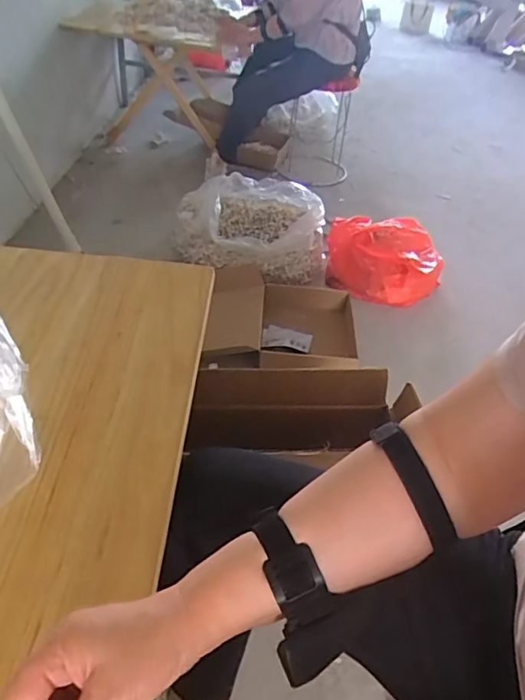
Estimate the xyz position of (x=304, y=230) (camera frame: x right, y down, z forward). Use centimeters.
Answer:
(12.9, -36.4, 154.7)

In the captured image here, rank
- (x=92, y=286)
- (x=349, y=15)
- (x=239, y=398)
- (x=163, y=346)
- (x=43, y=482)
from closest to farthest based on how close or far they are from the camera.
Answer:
1. (x=43, y=482)
2. (x=163, y=346)
3. (x=92, y=286)
4. (x=239, y=398)
5. (x=349, y=15)

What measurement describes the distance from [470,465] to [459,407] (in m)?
0.039

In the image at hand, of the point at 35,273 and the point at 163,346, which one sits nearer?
the point at 163,346

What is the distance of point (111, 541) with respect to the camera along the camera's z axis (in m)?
0.484

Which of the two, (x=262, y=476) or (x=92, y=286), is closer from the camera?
(x=262, y=476)

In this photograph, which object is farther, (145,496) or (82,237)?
(82,237)

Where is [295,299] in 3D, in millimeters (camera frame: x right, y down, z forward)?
(96, -148, 1508)

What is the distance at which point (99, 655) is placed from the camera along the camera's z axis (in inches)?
12.27

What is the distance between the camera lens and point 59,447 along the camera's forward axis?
21.65 inches

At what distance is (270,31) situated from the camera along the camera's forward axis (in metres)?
1.780

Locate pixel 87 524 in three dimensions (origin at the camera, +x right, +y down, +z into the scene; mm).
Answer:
(-168, 167, 489)

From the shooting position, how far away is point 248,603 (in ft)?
1.132

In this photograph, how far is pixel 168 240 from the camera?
174.9cm

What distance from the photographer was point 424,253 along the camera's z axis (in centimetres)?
161.6

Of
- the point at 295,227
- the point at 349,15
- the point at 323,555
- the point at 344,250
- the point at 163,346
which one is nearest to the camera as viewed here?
the point at 323,555

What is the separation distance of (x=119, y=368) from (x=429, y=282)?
3.877ft

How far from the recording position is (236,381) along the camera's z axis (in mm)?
852

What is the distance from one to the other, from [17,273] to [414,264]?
1154mm

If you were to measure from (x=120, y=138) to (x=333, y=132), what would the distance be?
3.200 ft

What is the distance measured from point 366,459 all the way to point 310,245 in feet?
4.292

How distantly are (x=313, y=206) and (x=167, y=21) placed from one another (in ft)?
3.568

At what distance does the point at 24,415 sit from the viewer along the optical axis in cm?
54.6
